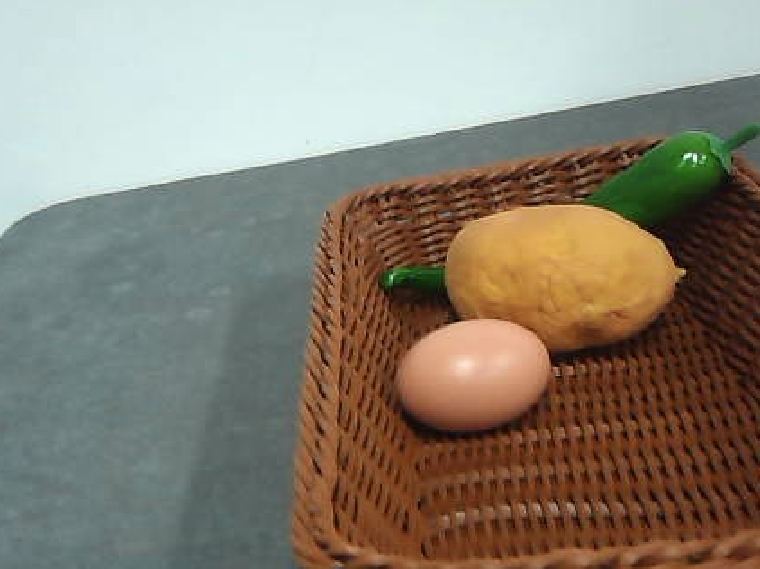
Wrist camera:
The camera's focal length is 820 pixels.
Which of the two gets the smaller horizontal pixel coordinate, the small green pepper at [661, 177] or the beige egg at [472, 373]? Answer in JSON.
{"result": "the beige egg"}
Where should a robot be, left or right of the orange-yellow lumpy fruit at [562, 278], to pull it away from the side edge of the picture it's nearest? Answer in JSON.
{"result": "left"}
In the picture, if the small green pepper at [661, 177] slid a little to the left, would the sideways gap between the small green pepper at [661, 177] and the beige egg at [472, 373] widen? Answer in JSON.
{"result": "no"}
